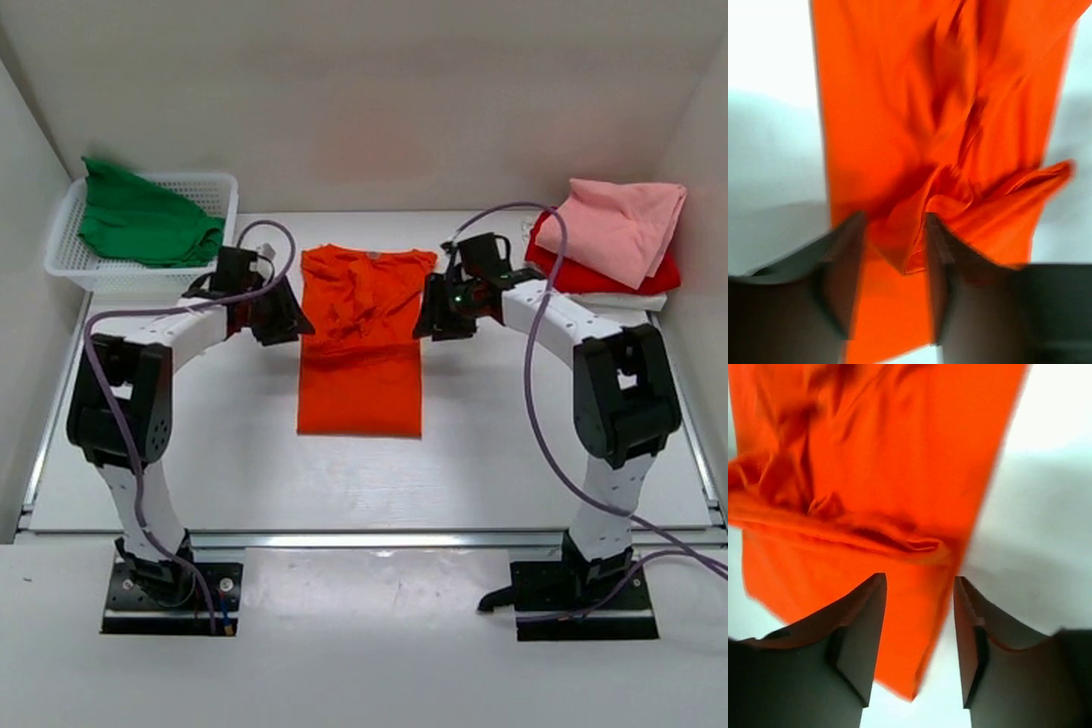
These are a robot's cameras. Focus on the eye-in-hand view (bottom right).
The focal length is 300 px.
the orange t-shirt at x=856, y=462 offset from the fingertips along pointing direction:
10.7 cm
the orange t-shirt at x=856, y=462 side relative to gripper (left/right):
left
